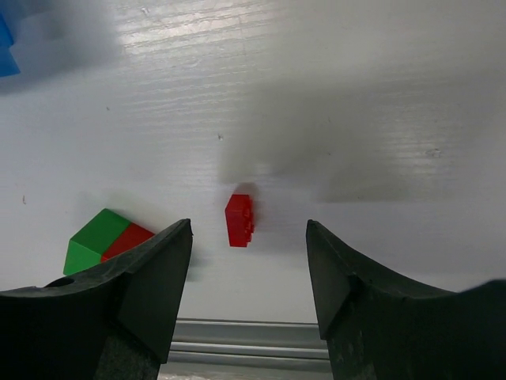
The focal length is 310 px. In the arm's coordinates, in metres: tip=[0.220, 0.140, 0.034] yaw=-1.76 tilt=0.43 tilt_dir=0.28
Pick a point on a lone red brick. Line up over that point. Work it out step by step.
Lone red brick: at (239, 219)
Where the gripper would land: (257, 205)
Offset right in the image ≈ -0.007 m
Offset up in the image ≈ -0.001 m
Image right, in the arm's axes = (cos(yaw), sin(yaw)) = (cos(-1.76), sin(-1.76)) = (-0.188, -0.982)
Image up, in the arm's axes = (-sin(yaw), cos(yaw)) = (0.982, -0.188)
Move = offset right * image right + offset up * image up = -0.007 * (-0.188, -0.982) + (-0.001) * (0.982, -0.188) = (0.000, 0.007) m
Goal = tip + move = (0.220, 0.140) + (0.000, 0.007) = (0.220, 0.147) m
Distance to move = sqrt(0.000^2 + 0.007^2) = 0.007 m
Already lined up (within 0.02 m)? 0.007 < 0.02, so yes
